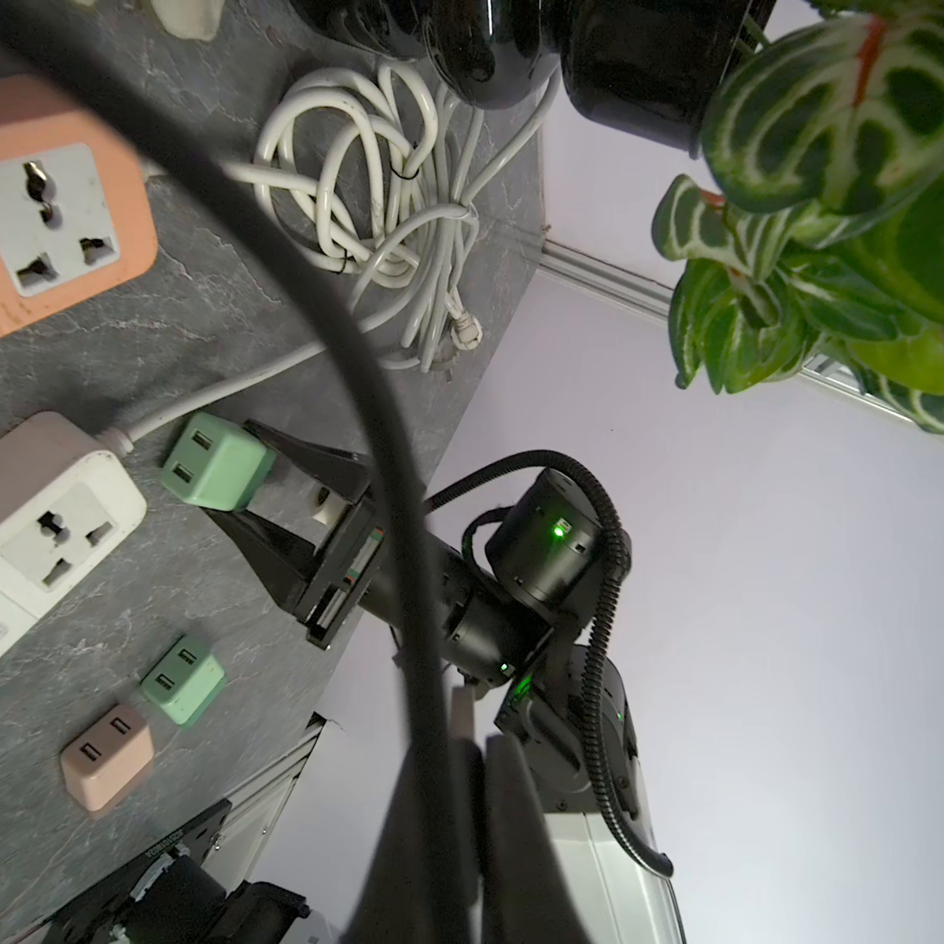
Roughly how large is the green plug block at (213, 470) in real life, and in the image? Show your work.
Actual span ≈ 3.9 cm
Edges: (195, 504), (239, 427)
Apparent span = √((239 − 195)² + (504 − 427)²) = 89 px
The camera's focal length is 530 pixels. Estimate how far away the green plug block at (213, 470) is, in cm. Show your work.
Distance = focal length × actual span ÷ apparent span = 530 × 3.9 ÷ 89 = 23.2 cm
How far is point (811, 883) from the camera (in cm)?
63.3
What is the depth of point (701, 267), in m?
0.166
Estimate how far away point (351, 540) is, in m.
0.257
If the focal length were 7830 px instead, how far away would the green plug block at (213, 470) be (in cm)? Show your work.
Distance = focal length × actual span ÷ apparent span = 7830 × 3.9 ÷ 89 = 343.1 cm
